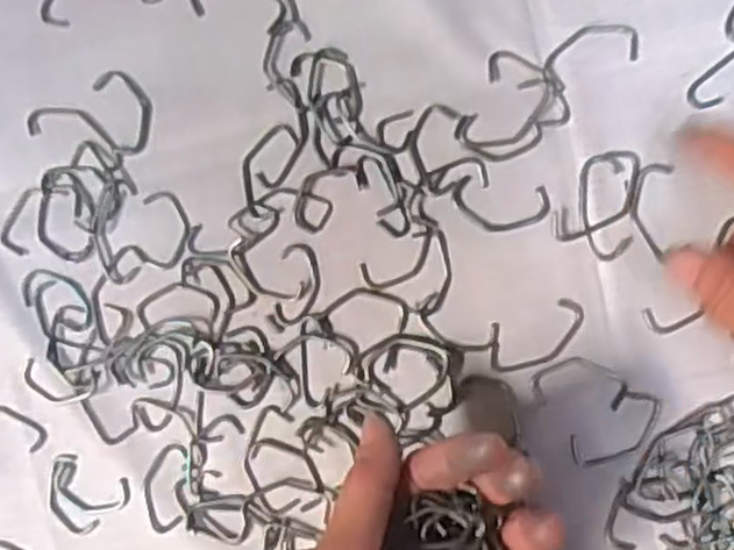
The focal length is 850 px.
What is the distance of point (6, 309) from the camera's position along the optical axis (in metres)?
0.360

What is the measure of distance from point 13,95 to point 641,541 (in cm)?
31.2

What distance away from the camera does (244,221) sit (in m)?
0.348

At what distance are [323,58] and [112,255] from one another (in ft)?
0.390

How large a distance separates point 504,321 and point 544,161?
0.065 m

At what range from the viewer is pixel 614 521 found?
331mm

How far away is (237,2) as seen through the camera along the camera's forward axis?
34.5cm

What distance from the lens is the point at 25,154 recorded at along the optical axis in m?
0.358

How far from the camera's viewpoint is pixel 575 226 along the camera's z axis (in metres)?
0.333

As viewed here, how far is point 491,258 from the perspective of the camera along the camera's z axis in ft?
1.108

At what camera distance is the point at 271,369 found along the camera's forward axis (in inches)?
13.68

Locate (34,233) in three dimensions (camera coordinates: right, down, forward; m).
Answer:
(-0.139, -0.017, 0.359)

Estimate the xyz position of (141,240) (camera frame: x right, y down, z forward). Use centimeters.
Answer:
(-9.3, -1.4, 35.4)

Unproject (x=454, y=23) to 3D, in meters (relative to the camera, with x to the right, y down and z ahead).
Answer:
(0.034, -0.099, 0.338)

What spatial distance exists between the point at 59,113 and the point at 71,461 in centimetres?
14.6

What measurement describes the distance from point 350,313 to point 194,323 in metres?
0.064

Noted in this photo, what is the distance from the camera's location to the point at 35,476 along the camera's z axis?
36.2cm

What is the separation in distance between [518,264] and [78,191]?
183 mm
